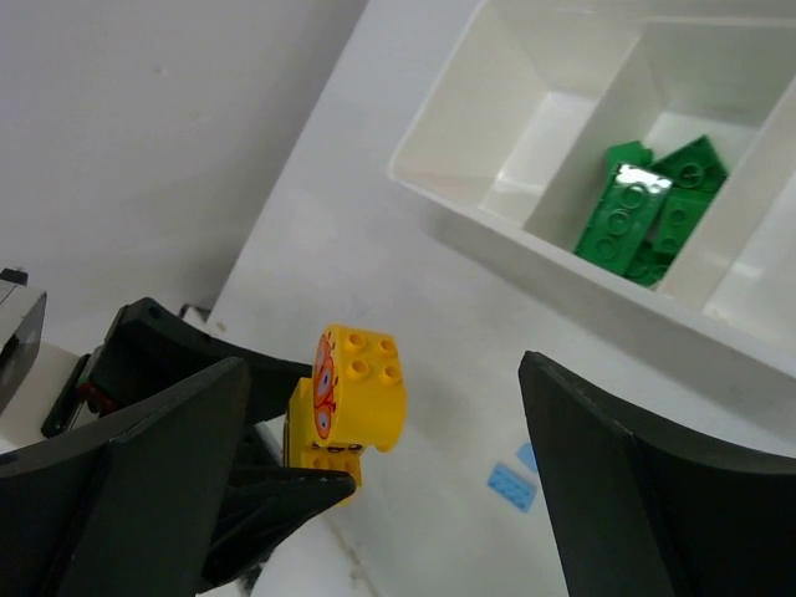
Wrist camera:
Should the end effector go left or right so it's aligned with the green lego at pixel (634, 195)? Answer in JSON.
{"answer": "right"}

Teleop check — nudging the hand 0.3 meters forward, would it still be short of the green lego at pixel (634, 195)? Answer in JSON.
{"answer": false}

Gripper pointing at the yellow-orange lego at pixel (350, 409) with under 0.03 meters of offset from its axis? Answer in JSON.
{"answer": false}

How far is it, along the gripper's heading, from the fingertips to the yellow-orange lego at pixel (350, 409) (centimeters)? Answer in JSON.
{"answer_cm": 1.9}

